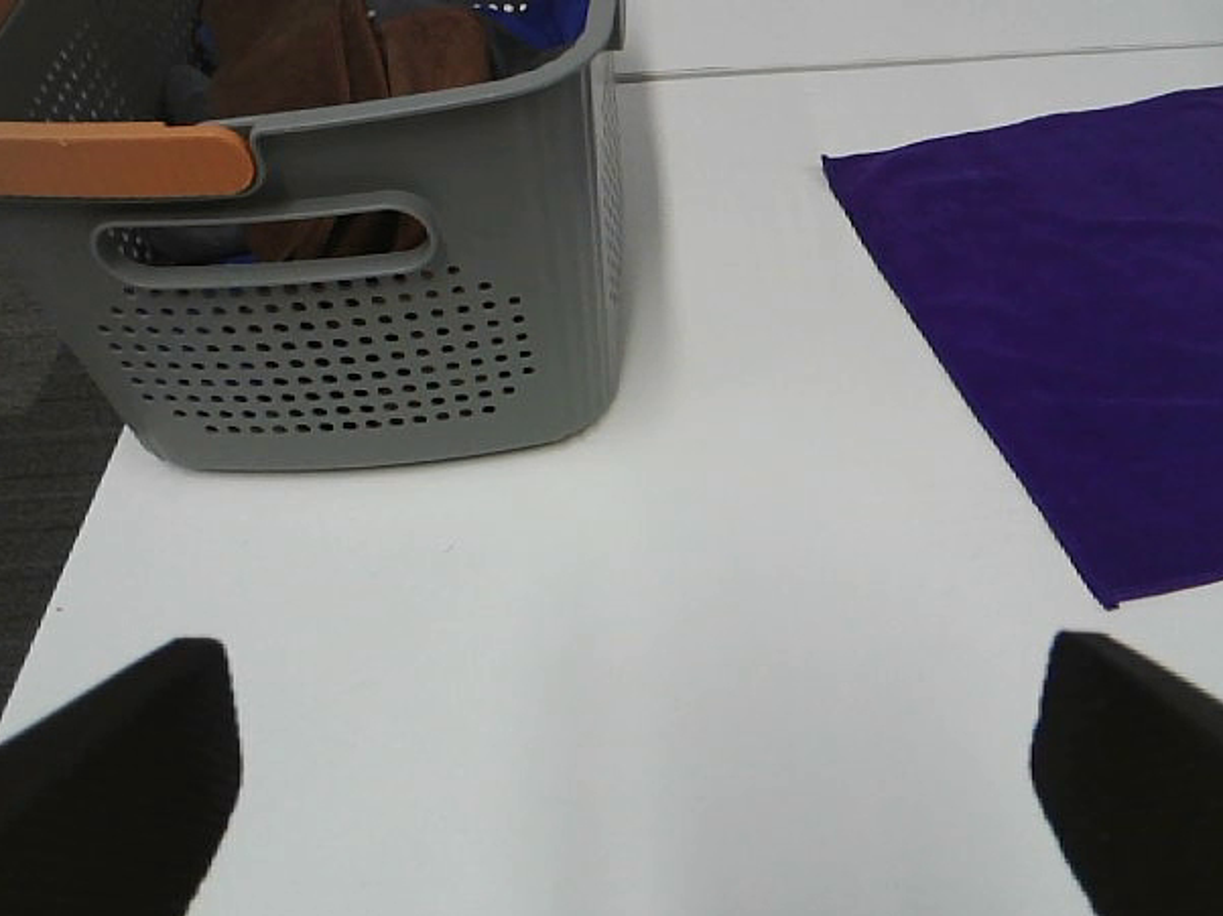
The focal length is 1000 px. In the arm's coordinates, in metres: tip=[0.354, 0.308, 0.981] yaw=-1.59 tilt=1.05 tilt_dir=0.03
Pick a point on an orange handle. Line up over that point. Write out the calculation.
Orange handle: pixel (114, 161)
Spot straight below the gripper: below the image
Offset right in the image ≈ -0.166 m
Offset up in the image ≈ 0.215 m
Image right, in the arm's axes = (cos(yaw), sin(yaw)) = (cos(-1.59), sin(-1.59)) = (-0.019, -1.000)
Image up, in the arm's axes = (-sin(yaw), cos(yaw)) = (1.000, -0.019)
Move = offset right × image right + offset up × image up = -0.166 × (-0.019, -1.000) + 0.215 × (1.000, -0.019) = (0.218, 0.162) m
Target = tip + move = (0.354, 0.308) + (0.218, 0.162) = (0.572, 0.470) m
Distance to move = √(0.218² + 0.162²) = 0.272 m
Lined up to begin with (within 0.02 m)? 0.272 ≥ 0.02, so no
